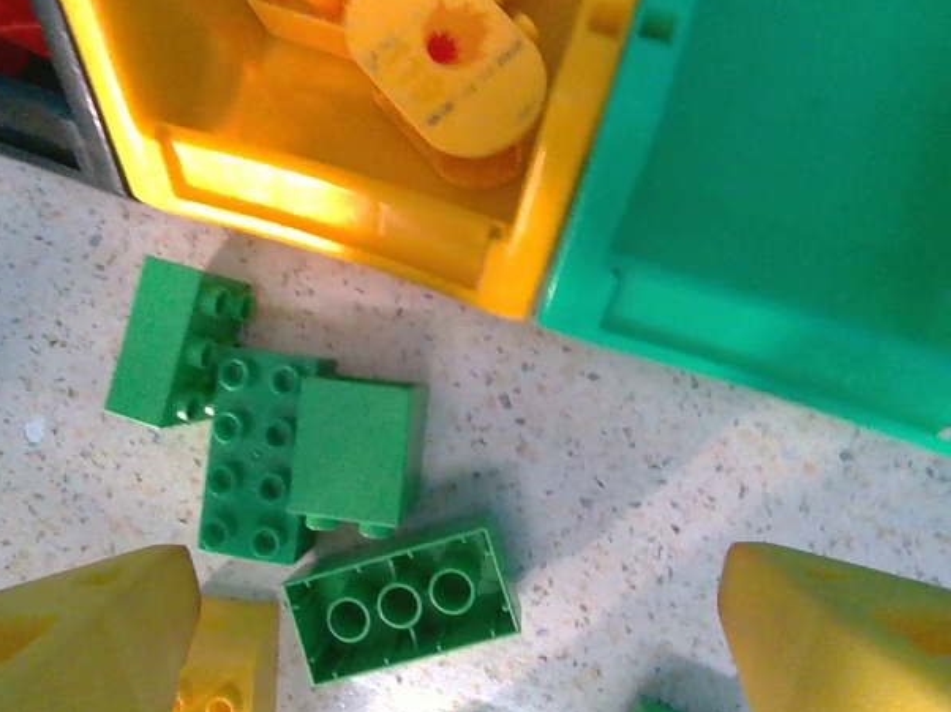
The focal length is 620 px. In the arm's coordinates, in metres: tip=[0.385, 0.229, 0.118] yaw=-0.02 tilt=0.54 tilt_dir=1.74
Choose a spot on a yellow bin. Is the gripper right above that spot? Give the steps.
Yellow bin: pixel (305, 199)
Going straight down, the gripper lands at: (493, 479)
Error right in the picture ≈ -0.046 m
Error up in the picture ≈ 0.079 m
Picture right, in the arm's axes = (cos(yaw), sin(yaw)) = (cos(-0.02), sin(-0.02)) = (1.000, -0.020)
Picture up, in the arm's axes = (-sin(yaw), cos(yaw)) = (0.020, 1.000)
Move = error right × picture right + error up × picture up = -0.046 × (1.000, -0.020) + 0.079 × (0.020, 1.000) = (-0.044, 0.080) m
Goal = tip + move = (0.385, 0.229) + (-0.044, 0.080) = (0.341, 0.309) m
Length of the move = √((-0.044)² + 0.080²) = 0.091 m
Lined up (within 0.02 m)? 0.091 ≥ 0.02, so no
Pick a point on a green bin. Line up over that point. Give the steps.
Green bin: pixel (793, 152)
Going straight down, the gripper lands at: (493, 479)
Error right in the picture ≈ 0.092 m
Error up in the picture ≈ 0.098 m
Picture right, in the arm's axes = (cos(yaw), sin(yaw)) = (cos(-0.02), sin(-0.02)) = (1.000, -0.020)
Picture up, in the arm's axes = (-sin(yaw), cos(yaw)) = (0.020, 1.000)
Move = error right × picture right + error up × picture up = 0.092 × (1.000, -0.020) + 0.098 × (0.020, 1.000) = (0.094, 0.096) m
Goal = tip + move = (0.385, 0.229) + (0.094, 0.096) = (0.479, 0.325) m
Length of the move = √(0.094² + 0.096²) = 0.134 m
Lined up before moving (within 0.02 m)? 0.134 ≥ 0.02, so no
